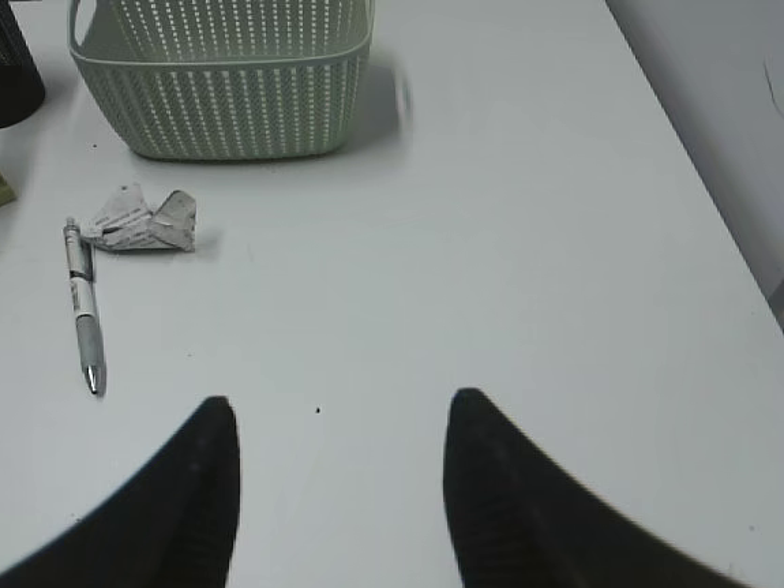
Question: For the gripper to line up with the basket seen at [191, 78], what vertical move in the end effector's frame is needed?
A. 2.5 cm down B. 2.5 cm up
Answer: B

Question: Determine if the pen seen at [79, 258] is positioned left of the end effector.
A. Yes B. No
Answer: A

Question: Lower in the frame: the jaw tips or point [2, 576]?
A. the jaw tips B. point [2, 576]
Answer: B

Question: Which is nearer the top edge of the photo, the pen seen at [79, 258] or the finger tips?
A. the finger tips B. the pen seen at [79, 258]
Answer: B

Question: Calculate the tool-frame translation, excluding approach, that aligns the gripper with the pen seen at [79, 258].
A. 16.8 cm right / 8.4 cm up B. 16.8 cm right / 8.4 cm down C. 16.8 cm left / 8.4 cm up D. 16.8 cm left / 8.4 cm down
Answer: D

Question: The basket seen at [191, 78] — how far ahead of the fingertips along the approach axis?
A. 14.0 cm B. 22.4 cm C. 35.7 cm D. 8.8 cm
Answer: C

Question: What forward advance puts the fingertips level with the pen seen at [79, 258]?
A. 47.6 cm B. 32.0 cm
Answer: B

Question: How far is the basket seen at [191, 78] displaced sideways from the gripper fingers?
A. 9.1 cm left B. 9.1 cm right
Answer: A

